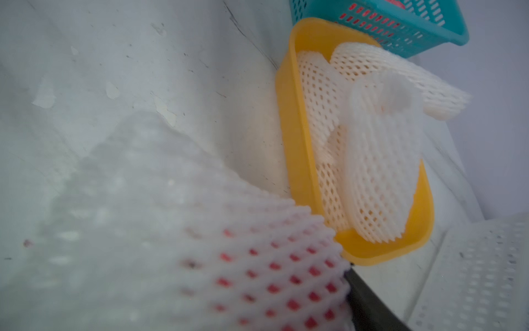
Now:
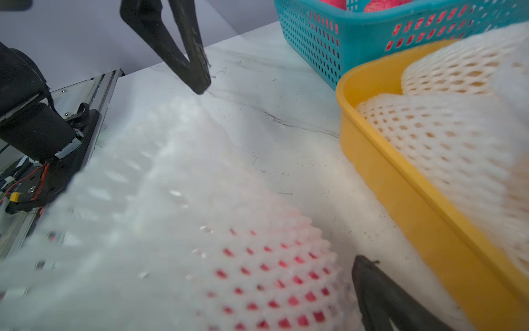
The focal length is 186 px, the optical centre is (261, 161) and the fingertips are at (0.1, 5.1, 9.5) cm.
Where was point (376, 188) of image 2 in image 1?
[282, 117]
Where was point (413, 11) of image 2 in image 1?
[365, 3]
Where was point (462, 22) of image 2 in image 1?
[386, 31]
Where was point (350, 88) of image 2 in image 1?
[302, 34]
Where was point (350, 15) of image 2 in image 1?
out of view
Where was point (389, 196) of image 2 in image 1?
[286, 125]
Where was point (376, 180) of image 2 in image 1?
[285, 112]
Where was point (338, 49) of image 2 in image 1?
out of view
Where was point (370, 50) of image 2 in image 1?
[331, 9]
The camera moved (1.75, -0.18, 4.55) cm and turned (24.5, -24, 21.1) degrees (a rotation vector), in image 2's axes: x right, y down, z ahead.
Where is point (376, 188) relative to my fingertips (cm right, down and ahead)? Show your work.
Match in image 1: (282, 117)
Lens distortion: small, but non-square pixels can throw off triangulation
Estimated depth ~ 15.1 cm
Right of the camera = (x - centre x) * depth / focal length = (376 - 261) * 15.1 / 186 = 9.3 cm
Down from the camera = (y - centre y) * depth / focal length = (188 - 161) * 15.1 / 186 = 2.2 cm
From the fingertips = (right, down, depth) - fingertips = (9.3, 2.2, 15.1) - (0.1, 5.1, 9.5) = (9.2, -2.9, 5.6) cm
Between the fingers? no
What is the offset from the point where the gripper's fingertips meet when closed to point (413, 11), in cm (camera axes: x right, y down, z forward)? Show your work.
Match in image 1: (365, 3)
Lens distortion: small, but non-square pixels can throw off triangulation
Estimated depth ~ 14.5 cm
Right of the camera ~ 12.0 cm
Down from the camera ~ -10.9 cm
From the fingertips = (right, down, depth) - fingertips = (12.0, -10.9, 14.5) - (0.1, 5.1, 9.5) = (11.9, -16.0, 5.0) cm
Between the fingers? no
